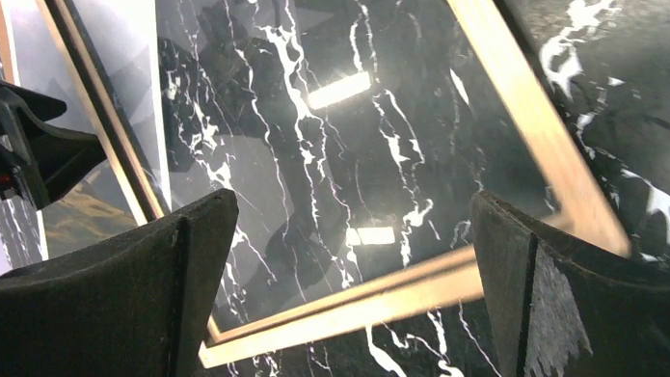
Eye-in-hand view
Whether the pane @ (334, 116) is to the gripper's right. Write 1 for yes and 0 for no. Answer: 0
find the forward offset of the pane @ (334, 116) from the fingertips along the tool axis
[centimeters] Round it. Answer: 9 cm.
